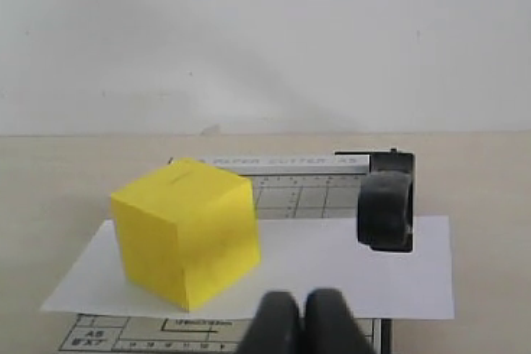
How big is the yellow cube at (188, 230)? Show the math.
Actual span ≈ 9.0 cm
Edges: (174, 162), (203, 302)
Apparent span = √((203 − 174)² + (302 − 162)²) = 143 px
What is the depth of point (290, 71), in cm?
69.6
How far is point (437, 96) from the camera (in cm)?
68.5
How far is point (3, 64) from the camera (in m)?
0.740
